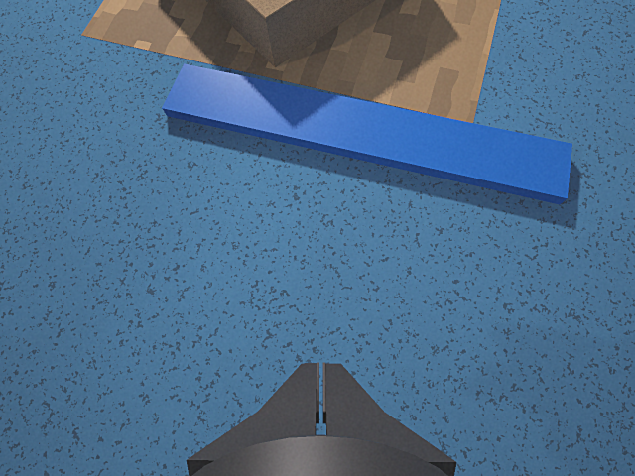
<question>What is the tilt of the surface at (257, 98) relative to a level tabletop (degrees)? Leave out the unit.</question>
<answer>0</answer>
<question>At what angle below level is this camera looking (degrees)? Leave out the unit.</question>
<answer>69</answer>
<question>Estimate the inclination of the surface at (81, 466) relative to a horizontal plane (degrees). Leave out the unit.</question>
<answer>0</answer>
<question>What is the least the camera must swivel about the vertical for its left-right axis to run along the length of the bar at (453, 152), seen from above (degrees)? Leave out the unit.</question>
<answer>16</answer>
